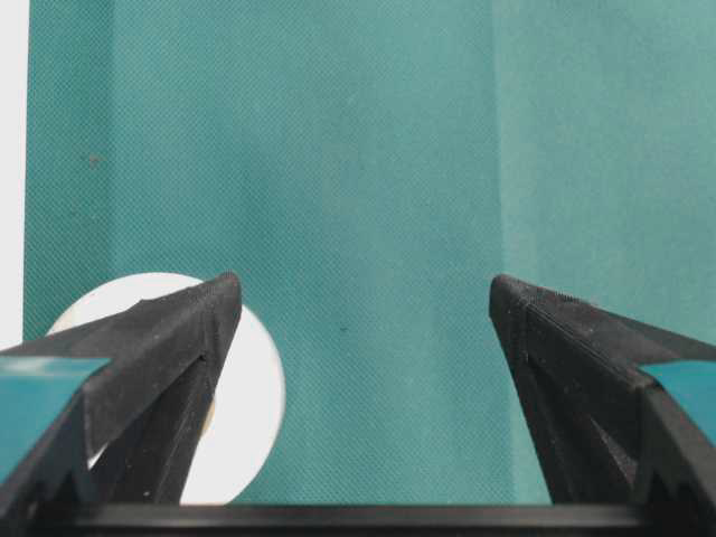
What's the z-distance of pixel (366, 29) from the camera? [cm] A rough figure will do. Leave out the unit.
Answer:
25
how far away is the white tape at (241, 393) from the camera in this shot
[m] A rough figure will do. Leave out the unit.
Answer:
0.22
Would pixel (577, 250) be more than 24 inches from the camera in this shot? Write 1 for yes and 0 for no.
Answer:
0
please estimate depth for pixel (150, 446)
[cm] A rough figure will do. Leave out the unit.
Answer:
13
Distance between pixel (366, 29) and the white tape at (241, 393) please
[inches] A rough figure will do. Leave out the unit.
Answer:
5
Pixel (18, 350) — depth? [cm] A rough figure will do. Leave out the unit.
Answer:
11
